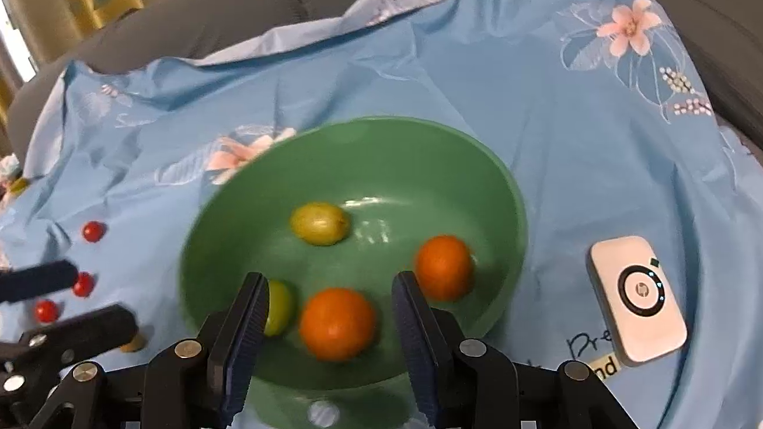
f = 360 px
the big orange at pixel (340, 321) aperture needed:
44 millimeters
true length of the yellowish fruit at pixel (320, 223):
48 millimeters
gripper opening for the yellowish fruit at pixel (320, 223):
33 millimeters
